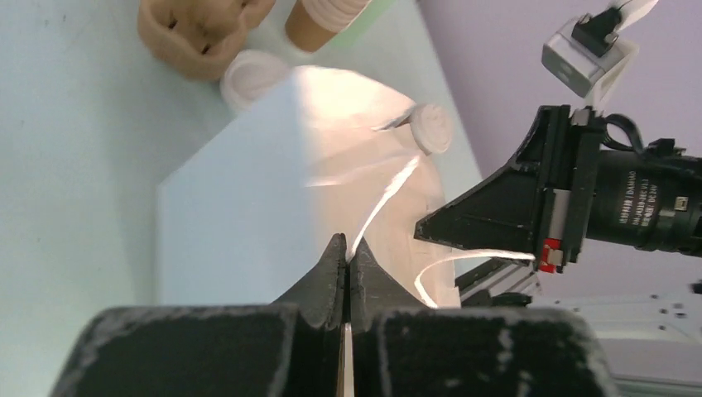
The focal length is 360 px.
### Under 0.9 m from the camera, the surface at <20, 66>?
yep

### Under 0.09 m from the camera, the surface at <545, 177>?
nope

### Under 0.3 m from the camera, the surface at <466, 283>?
nope

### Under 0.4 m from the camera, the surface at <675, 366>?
nope

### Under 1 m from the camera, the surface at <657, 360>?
yep

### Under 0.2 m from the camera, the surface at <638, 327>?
nope

